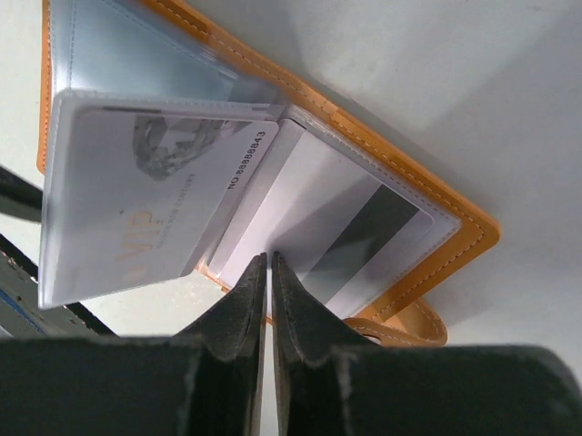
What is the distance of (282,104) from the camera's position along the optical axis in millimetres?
114

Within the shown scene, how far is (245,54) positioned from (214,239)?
0.07m

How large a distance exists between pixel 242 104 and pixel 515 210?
0.265 ft

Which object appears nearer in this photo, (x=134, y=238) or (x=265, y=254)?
(x=134, y=238)

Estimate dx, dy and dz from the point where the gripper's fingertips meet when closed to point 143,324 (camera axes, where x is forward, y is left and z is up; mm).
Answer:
(86, 82, -48)

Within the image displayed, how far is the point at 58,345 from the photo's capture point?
0.03 m

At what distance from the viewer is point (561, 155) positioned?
0.10m

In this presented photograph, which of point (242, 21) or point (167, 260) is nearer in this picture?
point (242, 21)

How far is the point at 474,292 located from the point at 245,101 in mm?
96

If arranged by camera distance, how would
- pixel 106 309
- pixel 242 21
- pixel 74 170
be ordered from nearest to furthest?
pixel 74 170, pixel 242 21, pixel 106 309

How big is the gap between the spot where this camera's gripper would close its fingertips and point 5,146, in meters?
0.15

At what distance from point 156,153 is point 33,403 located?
76 mm

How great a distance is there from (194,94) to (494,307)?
0.12m

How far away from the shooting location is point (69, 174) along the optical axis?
0.09 metres

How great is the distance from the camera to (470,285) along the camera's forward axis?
0.427 ft

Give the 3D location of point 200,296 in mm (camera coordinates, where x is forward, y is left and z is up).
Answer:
(194, 45, -39)

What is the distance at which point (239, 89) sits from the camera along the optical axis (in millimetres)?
110

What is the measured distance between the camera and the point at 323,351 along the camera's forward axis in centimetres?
6.6

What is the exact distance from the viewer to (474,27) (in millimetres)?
91

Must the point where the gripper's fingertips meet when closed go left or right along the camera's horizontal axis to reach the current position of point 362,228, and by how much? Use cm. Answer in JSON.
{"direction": "right", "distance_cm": 3.1}

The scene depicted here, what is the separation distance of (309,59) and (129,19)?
51mm

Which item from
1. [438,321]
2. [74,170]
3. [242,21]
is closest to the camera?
[74,170]

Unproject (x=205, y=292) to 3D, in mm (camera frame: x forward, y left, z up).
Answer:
(191, 42, -37)

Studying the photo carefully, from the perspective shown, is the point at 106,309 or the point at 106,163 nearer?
the point at 106,163

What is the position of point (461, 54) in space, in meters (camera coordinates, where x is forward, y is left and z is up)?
(0.094, -0.040, 0.039)

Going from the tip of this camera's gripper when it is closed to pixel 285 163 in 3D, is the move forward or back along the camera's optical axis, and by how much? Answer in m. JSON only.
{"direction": "back", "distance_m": 0.026}

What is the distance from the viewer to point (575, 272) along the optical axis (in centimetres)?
11.4
